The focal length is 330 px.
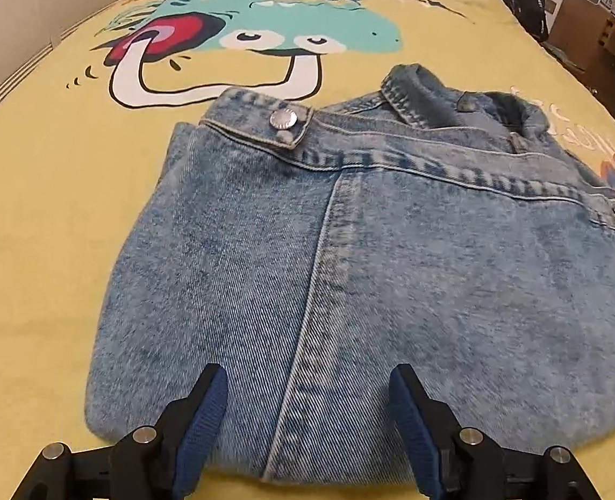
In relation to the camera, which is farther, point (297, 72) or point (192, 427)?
point (297, 72)

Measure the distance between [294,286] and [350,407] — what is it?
0.06m

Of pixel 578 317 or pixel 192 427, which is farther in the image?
pixel 578 317

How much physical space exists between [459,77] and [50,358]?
0.55 metres

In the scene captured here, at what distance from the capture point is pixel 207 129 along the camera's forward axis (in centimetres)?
19.9

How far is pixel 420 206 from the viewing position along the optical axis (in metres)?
0.19

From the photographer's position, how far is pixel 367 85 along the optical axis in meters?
0.33

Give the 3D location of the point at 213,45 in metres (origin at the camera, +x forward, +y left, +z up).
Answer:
(0.386, 0.127, 0.286)

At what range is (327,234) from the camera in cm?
16.7

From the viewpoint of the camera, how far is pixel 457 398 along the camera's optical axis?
126mm

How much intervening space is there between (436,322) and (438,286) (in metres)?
0.02

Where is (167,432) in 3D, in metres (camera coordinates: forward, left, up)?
(0.070, 0.036, -0.046)

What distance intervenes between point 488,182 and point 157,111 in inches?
11.58

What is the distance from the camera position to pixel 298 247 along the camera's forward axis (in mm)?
164

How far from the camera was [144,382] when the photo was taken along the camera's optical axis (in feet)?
0.39

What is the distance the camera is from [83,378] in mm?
142

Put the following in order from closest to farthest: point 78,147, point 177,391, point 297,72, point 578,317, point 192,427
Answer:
point 192,427
point 177,391
point 578,317
point 78,147
point 297,72

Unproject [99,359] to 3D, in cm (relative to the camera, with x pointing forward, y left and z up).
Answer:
(12.4, 9.5, -4.7)

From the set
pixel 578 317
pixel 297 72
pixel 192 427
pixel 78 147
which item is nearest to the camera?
pixel 192 427

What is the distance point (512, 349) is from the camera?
13.7cm

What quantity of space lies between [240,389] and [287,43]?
43.8 cm

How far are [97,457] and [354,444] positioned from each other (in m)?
0.10

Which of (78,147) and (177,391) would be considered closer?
(177,391)
